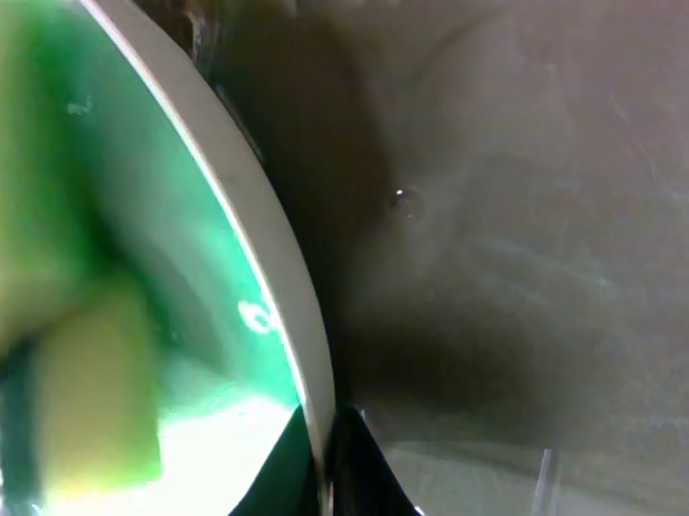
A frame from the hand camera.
nearer of the surface at (375,189) and the surface at (210,254) ... The surface at (375,189)
far object the surface at (404,69) vs the surface at (122,146) ... The surface at (122,146)
estimated 3D distance, the surface at (210,254) to the surface at (375,189) ... 1.6 inches
the surface at (368,336) distance from lens ... 3.5 inches
the surface at (435,324) range from camera ... 3.2 inches
depth reading for the surface at (313,377) ... 3.1 inches
